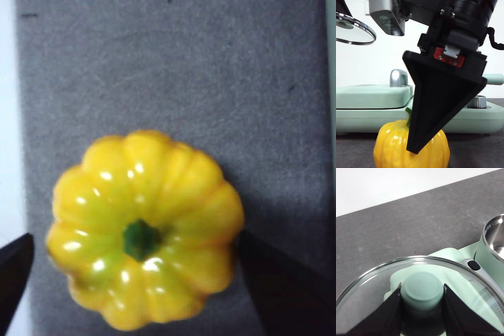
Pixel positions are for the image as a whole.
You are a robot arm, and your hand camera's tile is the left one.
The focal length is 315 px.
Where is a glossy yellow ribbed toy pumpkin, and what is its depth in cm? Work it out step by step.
Position in the image: (144, 230)
Edge pixels: (75, 300), (214, 160)
Apparent size = sqrt((214 - 75)^2 + (300 - 160)^2) = 197 px
Real size ≈ 7.2 cm
Depth = focal length * real size / apparent size = 315 * 7.2 / 197 = 11.5 cm
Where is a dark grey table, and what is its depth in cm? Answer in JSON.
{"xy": [186, 84], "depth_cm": 16.4}
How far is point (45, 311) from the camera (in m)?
0.166
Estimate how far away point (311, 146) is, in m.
0.160
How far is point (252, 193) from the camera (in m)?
0.162
